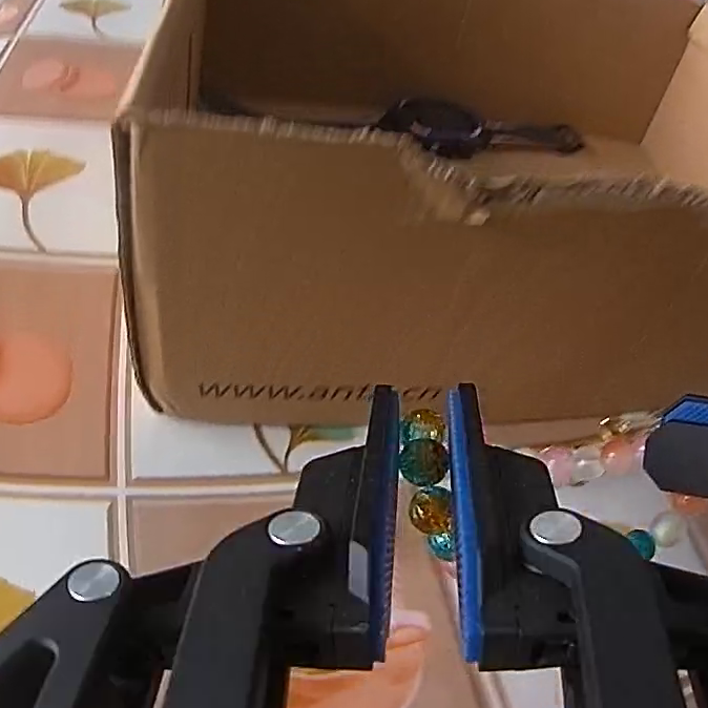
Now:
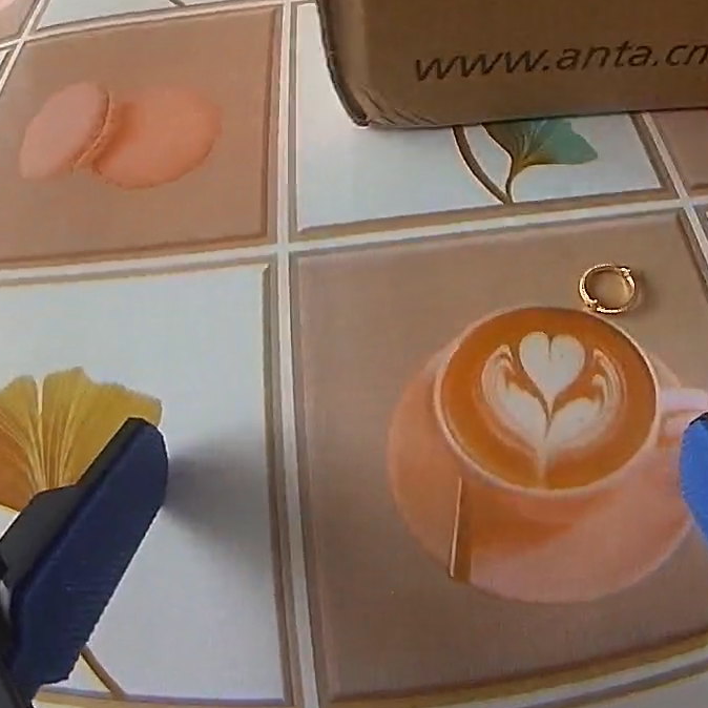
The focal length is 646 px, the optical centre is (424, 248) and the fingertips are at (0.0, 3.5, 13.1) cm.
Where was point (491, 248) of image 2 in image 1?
[273, 505]
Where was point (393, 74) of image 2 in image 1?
[183, 390]
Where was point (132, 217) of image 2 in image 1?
[6, 447]
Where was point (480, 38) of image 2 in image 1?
[250, 374]
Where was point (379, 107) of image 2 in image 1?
[173, 407]
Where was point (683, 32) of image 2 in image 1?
[418, 378]
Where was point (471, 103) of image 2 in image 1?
[243, 413]
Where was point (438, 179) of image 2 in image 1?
[237, 448]
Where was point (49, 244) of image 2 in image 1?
out of view
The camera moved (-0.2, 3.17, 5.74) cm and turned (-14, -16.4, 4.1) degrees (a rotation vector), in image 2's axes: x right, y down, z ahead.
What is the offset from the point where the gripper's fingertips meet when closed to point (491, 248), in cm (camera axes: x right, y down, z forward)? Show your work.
Match in image 1: (273, 505)
Lens distortion: too large to triangulate
Depth by eye ≈ 14.2 cm
Right of the camera = (x − centre x) × depth / focal length = (491 − 424) × 14.2 / 646 = 1.5 cm
Down from the camera = (y − centre y) × depth / focal length = (248 − 248) × 14.2 / 646 = 0.0 cm
From the fingertips = (right, down, depth) − fingertips = (1.5, 0.0, 14.2) − (0.0, 3.5, 13.1) = (1.5, -3.5, 1.1) cm
Between the fingers? no
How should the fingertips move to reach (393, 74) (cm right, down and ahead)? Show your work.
Match in image 1: (183, 390)
Lens distortion: too large to triangulate
Depth by eye ≈ 14.8 cm
Right of the camera = (x − centre x) × depth / focal length = (393 − 424) × 14.8 / 646 = -0.7 cm
Down from the camera = (y − centre y) × depth / focal length = (74 − 248) × 14.8 / 646 = -4.0 cm
From the fingertips = (right, down, depth) − fingertips = (-0.7, -4.0, 14.8) − (0.0, 3.5, 13.1) = (-0.7, -7.5, 1.7) cm
Between the fingers? no
